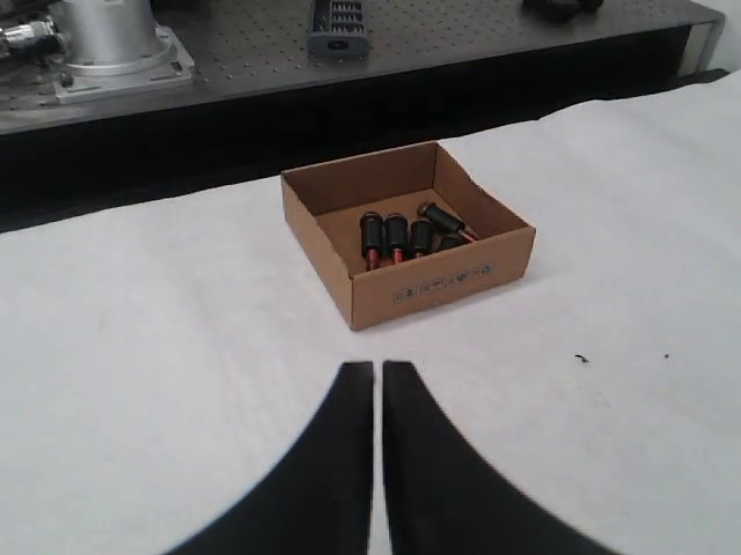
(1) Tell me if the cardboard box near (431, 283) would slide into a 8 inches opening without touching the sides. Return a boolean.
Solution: True
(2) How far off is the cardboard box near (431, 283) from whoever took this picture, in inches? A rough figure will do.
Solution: Approximately 16 inches
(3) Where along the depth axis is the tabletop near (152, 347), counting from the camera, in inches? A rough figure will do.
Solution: Approximately 15 inches
